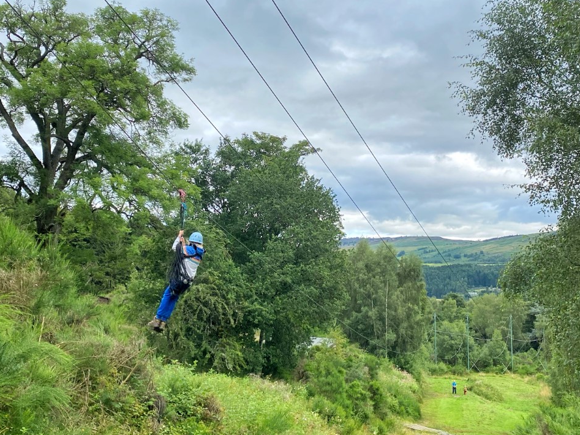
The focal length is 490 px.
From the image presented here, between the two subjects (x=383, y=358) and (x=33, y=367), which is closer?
(x=33, y=367)

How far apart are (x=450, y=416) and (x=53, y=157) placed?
110 feet

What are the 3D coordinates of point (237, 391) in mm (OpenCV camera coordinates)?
(-1887, 6238, 17954)

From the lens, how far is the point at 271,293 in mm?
28779

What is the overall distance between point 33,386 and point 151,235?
18250 millimetres

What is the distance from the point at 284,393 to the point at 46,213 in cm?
1366

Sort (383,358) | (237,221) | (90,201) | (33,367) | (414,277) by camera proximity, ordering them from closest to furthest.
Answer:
(33,367), (90,201), (237,221), (383,358), (414,277)

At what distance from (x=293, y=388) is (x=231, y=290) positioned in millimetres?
6110

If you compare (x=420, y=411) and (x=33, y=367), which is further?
(x=420, y=411)

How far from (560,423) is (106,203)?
63.1ft

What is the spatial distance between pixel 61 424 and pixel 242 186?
2476cm

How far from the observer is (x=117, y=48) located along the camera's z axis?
2308 centimetres

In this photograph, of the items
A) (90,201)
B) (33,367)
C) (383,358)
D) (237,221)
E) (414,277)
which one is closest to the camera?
(33,367)

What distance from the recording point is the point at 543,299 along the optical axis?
1081 centimetres

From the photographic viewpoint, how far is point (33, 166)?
23938mm

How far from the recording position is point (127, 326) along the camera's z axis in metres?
15.0

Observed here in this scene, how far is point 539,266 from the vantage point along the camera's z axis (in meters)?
10.8

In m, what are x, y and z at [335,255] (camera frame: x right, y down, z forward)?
(2.95, 2.47, 32.19)

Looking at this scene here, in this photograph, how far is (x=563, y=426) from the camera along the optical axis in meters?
13.7

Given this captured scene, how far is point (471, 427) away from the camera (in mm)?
34840

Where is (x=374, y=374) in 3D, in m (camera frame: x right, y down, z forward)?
(5.87, 10.88, 34.56)

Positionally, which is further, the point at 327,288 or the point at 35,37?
the point at 327,288

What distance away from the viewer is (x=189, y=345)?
25.5 metres
